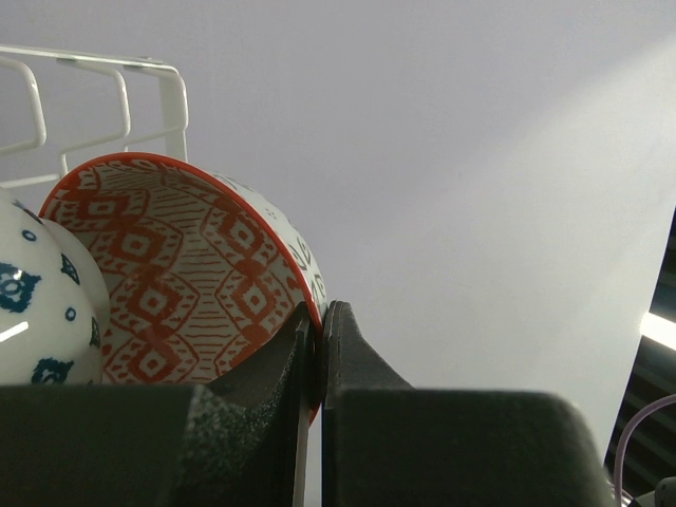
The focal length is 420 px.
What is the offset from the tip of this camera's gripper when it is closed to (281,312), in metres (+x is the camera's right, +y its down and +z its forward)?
(-0.017, 0.003, 0.017)

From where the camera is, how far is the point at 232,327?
6.72 inches

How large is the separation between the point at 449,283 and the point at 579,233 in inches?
8.85

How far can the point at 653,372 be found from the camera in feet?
6.184

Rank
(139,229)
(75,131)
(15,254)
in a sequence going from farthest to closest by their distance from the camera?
(75,131)
(139,229)
(15,254)

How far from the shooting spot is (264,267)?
0.545 feet

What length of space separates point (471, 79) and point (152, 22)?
0.364 metres

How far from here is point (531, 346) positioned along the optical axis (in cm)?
66.0

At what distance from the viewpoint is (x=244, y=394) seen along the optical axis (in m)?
0.071

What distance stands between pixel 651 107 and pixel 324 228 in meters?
0.515

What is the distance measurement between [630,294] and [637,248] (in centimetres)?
8.0

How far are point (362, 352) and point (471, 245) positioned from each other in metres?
0.513

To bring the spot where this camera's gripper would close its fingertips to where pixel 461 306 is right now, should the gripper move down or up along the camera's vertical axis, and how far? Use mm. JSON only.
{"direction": "down", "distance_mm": 51}

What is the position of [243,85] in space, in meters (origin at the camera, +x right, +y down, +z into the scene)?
(-0.106, -0.187, 0.443)

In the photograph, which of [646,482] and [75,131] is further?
[646,482]

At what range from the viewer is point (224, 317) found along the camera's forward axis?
17.1 centimetres

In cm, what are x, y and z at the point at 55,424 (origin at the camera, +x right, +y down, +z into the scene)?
(-2.3, 1.3, 3.2)

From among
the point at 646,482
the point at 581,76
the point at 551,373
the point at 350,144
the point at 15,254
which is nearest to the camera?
the point at 15,254

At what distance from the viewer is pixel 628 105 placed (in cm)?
58.5

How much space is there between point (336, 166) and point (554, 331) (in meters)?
0.450

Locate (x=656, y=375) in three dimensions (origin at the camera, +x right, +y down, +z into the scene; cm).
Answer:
(143.8, 53.2, 187.2)

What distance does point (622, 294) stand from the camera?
68.5 cm

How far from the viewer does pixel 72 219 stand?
0.151m

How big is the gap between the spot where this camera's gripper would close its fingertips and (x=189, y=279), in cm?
6.1

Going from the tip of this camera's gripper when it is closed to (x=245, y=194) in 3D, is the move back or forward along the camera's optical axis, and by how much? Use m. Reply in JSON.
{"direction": "back", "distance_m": 0.019}

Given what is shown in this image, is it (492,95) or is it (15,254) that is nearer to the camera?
(15,254)

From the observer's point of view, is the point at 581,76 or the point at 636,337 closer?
the point at 581,76
